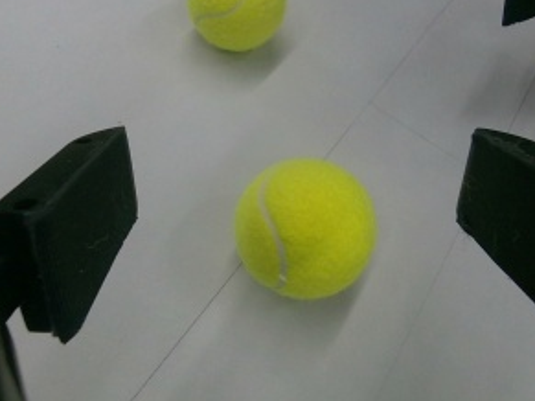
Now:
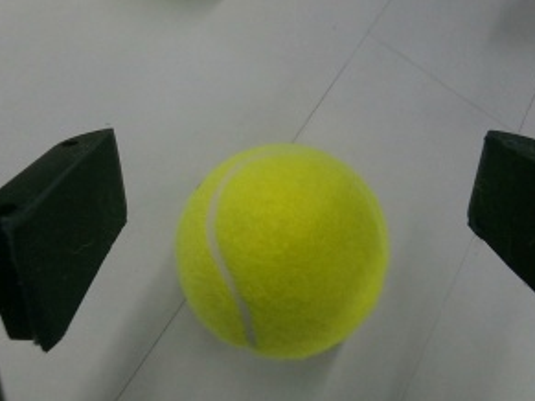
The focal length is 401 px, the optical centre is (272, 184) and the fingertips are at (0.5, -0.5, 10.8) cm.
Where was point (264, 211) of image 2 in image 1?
[295, 185]
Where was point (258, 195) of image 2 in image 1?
[291, 178]
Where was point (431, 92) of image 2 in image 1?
[417, 145]
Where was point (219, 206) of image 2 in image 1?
[266, 186]
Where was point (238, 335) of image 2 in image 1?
[275, 268]
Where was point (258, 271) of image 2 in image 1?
[290, 219]
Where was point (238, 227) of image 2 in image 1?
[278, 195]
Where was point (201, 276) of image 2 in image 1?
[252, 228]
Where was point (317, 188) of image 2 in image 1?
[329, 177]
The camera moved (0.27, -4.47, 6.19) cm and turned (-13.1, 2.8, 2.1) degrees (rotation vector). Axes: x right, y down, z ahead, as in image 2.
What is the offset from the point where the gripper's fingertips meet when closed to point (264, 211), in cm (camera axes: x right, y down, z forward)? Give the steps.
Match in image 1: (295, 185)
Lens distortion: small
With the camera's turn undone = (295, 185) rotated by (13.1, -2.8, -2.1) degrees = (274, 91)
Shift in y = 91 - 211 = -120 px
Pixels from centre = 91 - 184 = -93 px
Depth = (focal length * move down - pixels from centre * move ahead) / shift = (401 * (-4.47) - (-93) * 6.19) / (-120) = (-1792.47 - (-575.67)) / (-120) = -1216.8 / (-120) = 10.1 cm
Right of the camera = (x - centre x) * depth / focal length = (264 - 272) * 10.1 / 401 = -0.2 cm
Down from the camera = (y - centre y) * depth / focal length = (211 - 184) * 10.1 / 401 = 0.7 cm
Offset = (right, down, depth) - fingertips = (-0.2, 0.7, 10.1) - (0.5, -0.5, 10.8) = (-0.7, 1.2, -0.7) cm
If I closed now, would that point be between the fingertips? yes
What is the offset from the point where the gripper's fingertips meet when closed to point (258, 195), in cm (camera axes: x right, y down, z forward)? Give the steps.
Match in image 1: (291, 178)
Lens distortion: small
With the camera's turn undone = (291, 178) rotated by (13.1, -2.8, -2.1) degrees = (270, 84)
Shift in y = 84 - 195 = -111 px
Pixels from centre = 84 - 184 = -100 px
Depth = (focal length * move down - pixels from centre * move ahead) / shift = (401 * (-4.47) - (-100) * 6.19) / (-111) = (-1792.47 - (-619)) / (-111) = -1173.47 / (-111) = 10.6 cm
Right of the camera = (x - centre x) * depth / focal length = (258 - 272) * 10.6 / 401 = -0.4 cm
Down from the camera = (y - centre y) * depth / focal length = (195 - 184) * 10.6 / 401 = 0.3 cm
Offset = (right, down, depth) - fingertips = (-0.4, 0.3, 10.6) - (0.5, -0.5, 10.8) = (-0.9, 0.8, -0.2) cm
If I closed now, would that point be between the fingertips? yes
